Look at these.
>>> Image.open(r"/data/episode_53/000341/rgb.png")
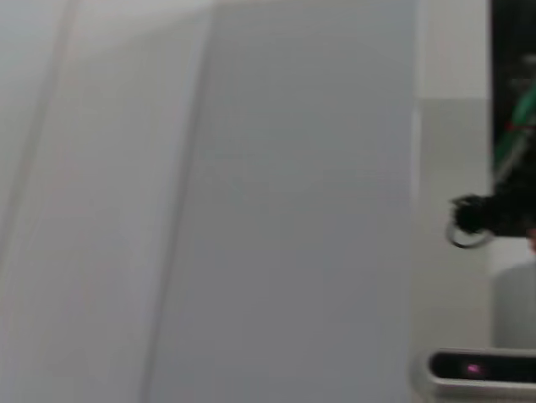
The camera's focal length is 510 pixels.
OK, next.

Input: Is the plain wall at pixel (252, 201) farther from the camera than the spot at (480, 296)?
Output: no
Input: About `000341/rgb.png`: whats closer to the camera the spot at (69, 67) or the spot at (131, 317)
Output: spot at (69, 67)
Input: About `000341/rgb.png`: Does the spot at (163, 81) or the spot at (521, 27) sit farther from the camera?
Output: spot at (521, 27)
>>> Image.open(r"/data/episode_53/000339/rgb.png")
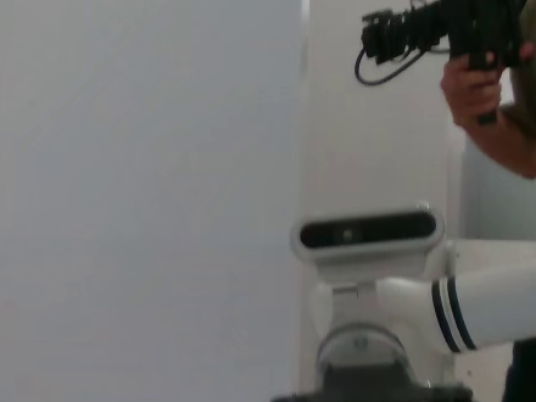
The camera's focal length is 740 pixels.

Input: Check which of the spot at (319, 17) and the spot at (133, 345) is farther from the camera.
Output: spot at (319, 17)
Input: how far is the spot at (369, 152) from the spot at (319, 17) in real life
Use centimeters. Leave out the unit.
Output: 37.4
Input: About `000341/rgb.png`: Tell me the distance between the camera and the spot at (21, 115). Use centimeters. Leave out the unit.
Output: 45.1
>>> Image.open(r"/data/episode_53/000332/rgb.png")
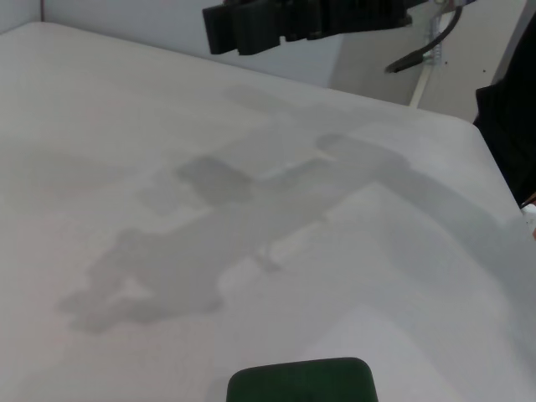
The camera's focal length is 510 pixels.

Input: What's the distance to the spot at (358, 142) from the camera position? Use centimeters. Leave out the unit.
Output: 52.1
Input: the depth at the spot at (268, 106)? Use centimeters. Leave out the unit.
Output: 55.8
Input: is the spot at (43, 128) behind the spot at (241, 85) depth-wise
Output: no
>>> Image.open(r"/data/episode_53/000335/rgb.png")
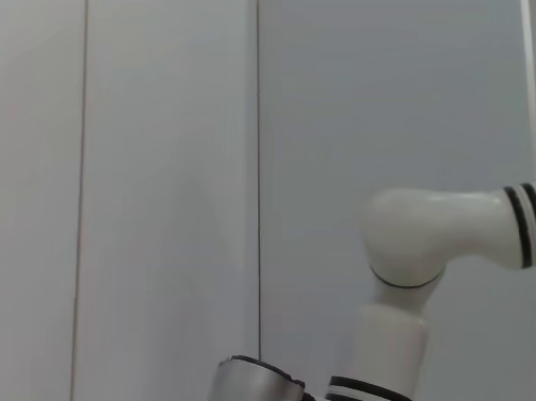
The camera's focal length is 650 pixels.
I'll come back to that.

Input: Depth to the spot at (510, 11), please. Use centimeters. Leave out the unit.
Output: 84.5
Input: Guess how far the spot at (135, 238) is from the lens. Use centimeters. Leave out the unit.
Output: 65.2
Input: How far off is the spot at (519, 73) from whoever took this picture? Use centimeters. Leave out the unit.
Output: 82.5
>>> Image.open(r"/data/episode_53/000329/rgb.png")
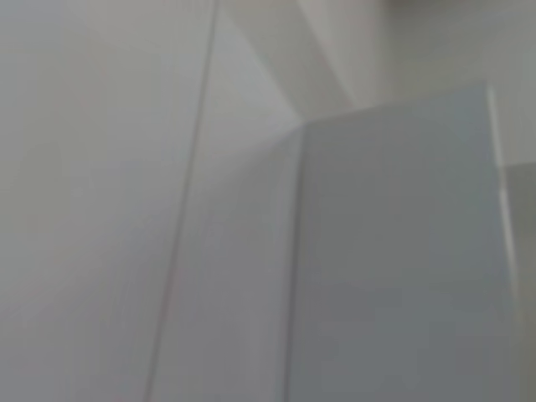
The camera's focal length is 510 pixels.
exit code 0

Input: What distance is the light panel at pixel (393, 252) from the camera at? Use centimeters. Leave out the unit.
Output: 90.0
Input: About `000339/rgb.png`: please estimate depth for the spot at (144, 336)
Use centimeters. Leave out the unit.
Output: 79.1
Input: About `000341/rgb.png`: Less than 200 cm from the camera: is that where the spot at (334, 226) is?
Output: yes
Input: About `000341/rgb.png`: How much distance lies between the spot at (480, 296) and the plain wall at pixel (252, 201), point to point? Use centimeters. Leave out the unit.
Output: 128.9
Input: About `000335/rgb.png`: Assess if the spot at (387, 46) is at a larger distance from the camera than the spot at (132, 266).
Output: yes
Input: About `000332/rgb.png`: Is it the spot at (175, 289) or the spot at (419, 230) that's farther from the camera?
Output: spot at (419, 230)
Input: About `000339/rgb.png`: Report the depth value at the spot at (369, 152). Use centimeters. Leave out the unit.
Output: 193.8
